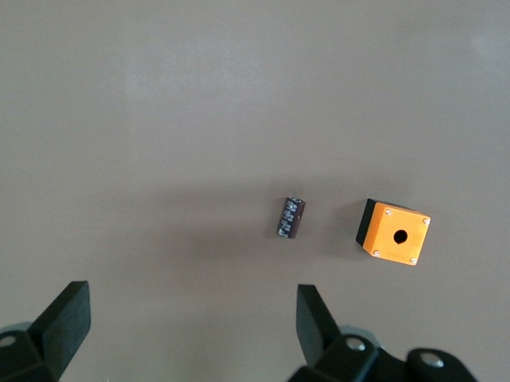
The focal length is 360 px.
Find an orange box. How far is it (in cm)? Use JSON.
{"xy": [393, 230], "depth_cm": 51.7}
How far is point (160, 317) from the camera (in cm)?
60.5
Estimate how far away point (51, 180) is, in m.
0.577
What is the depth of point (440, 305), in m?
0.597
